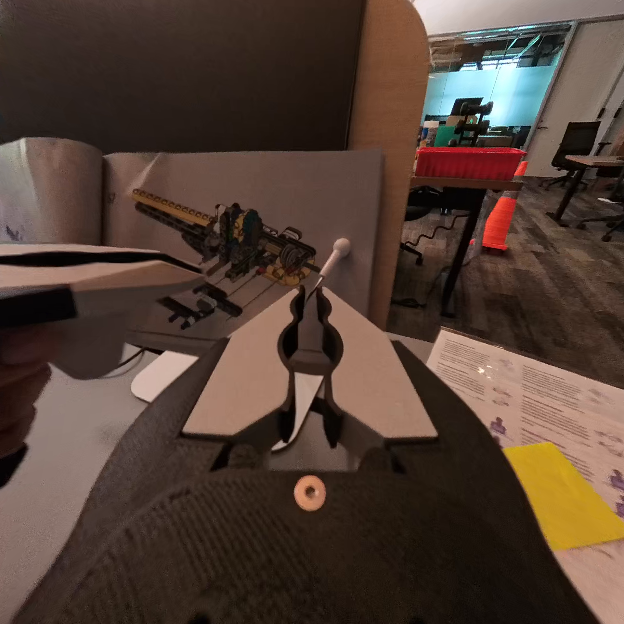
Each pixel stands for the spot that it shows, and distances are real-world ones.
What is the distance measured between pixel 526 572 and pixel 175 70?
260 mm

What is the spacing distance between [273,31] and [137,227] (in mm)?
145

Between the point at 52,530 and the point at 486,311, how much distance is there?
196.7 centimetres

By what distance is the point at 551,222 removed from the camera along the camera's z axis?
3151mm

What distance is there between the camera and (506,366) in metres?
0.357

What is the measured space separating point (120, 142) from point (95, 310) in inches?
5.51

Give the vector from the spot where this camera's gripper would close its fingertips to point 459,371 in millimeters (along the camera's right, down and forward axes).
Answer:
(197, 94, 197)

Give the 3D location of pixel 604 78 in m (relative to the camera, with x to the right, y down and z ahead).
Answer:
(5.232, -4.180, 4.686)

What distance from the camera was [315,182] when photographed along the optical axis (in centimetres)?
15.7

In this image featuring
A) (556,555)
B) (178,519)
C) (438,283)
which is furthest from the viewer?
(438,283)

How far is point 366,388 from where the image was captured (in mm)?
76

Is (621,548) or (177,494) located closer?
(177,494)

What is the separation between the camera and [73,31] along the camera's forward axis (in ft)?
0.601

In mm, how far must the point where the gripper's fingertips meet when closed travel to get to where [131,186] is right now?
140

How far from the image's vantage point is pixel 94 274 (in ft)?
0.368

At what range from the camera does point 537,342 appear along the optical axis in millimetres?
1420

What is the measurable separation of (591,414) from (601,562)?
158 mm

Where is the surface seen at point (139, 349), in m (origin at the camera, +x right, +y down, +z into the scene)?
(-0.254, 0.056, 0.386)

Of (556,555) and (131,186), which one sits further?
(556,555)

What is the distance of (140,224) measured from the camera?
0.175 meters

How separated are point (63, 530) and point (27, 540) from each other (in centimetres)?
2.5

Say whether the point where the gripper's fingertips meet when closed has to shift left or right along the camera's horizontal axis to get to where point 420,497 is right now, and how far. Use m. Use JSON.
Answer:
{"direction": "right", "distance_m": 0.020}

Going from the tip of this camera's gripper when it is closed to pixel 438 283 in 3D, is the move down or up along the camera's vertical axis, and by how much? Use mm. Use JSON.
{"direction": "up", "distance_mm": 197}

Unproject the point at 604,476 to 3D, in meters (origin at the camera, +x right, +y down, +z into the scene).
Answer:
(0.272, 0.154, 0.244)

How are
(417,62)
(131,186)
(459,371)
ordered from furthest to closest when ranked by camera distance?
(459,371)
(131,186)
(417,62)

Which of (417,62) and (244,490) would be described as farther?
(417,62)

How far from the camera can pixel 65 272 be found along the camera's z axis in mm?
109
